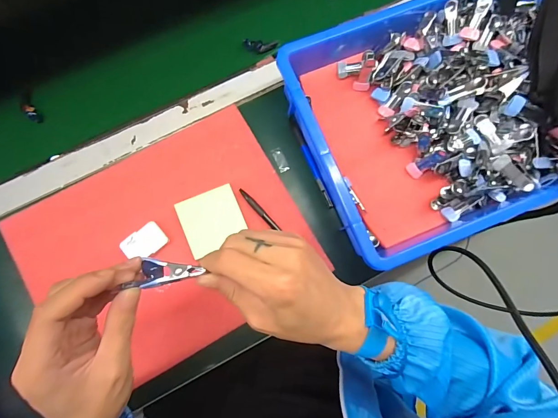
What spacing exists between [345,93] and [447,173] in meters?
0.175

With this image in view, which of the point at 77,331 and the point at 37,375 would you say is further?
the point at 77,331

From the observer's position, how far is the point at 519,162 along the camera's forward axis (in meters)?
0.423

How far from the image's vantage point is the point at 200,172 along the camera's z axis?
0.442 meters

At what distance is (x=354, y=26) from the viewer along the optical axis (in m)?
0.445

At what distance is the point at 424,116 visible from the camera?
0.448 meters

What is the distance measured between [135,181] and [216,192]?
11.1 cm

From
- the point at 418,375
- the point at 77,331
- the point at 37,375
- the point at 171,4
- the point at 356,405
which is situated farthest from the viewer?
the point at 171,4

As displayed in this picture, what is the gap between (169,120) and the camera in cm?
45.3

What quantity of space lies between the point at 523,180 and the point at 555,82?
4.53 inches

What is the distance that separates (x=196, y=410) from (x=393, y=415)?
0.807 feet

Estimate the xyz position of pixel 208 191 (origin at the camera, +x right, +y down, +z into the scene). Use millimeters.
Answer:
(-95, -23, 428)

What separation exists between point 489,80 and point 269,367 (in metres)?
0.487

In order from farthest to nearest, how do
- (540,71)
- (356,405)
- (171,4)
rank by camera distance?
(171,4), (540,71), (356,405)

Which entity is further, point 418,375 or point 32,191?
point 32,191

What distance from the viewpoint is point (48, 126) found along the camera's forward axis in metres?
0.634

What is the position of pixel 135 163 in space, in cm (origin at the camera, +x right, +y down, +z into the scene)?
(-19.6, -6.2, 43.1)

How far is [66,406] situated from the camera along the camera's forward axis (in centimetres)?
21.4

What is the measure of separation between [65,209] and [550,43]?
614 mm

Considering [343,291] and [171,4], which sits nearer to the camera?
[343,291]

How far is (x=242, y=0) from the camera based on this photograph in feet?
1.773

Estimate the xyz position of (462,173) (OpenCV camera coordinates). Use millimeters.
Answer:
(230, -45, 432)

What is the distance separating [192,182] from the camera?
1.441ft
